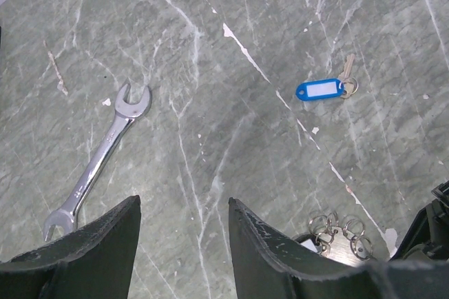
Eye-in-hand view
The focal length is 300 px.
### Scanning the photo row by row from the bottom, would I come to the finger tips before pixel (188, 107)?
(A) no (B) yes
B

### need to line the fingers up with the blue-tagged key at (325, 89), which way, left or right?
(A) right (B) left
A

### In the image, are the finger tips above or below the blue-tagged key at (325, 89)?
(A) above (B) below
B

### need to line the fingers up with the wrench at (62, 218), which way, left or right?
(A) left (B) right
A

